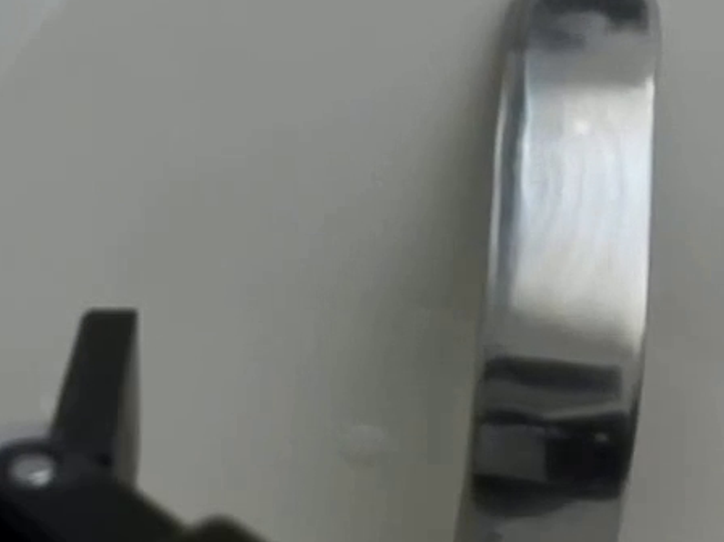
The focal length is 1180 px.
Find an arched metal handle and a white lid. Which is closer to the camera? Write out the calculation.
Arched metal handle: pixel (576, 205), depth: about 15.0 cm
White lid: pixel (286, 189), depth: about 17.5 cm
Comparison: 15.0 < 17.5
Closer to the camera: arched metal handle
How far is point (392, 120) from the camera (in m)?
0.172
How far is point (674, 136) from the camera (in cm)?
17.2
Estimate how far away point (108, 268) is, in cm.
17.9
